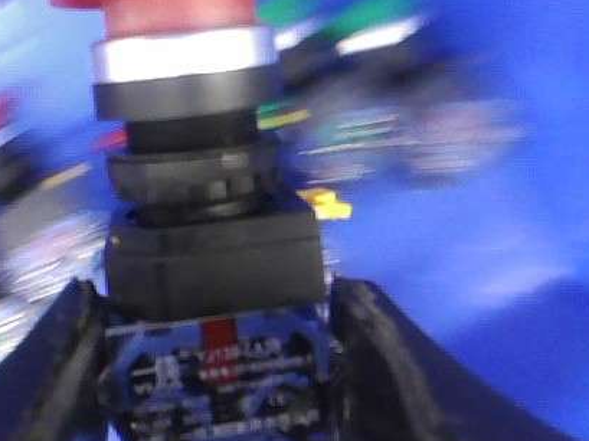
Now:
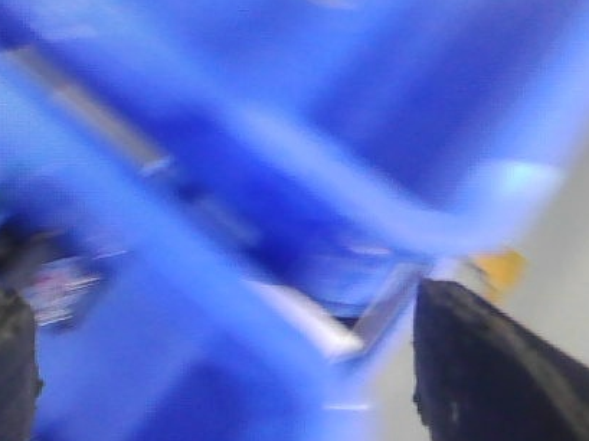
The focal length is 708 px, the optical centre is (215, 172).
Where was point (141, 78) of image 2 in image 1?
out of view
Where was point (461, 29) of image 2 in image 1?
out of view
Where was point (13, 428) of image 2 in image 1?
on the gripper
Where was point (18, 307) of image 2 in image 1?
on the gripper
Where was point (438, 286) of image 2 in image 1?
on the gripper
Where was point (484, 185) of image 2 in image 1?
out of view
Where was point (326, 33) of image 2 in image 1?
out of view
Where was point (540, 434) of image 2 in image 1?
on the gripper
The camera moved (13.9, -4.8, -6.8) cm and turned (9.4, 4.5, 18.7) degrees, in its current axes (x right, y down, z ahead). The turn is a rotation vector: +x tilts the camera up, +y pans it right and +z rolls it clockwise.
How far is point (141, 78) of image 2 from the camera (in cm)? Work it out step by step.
Same point in image 1: out of view, so can't triangulate
Depth by eye ≈ 27.4 cm
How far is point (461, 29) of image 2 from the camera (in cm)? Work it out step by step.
Same point in image 1: out of view, so can't triangulate
Depth by eye ≈ 43.8 cm
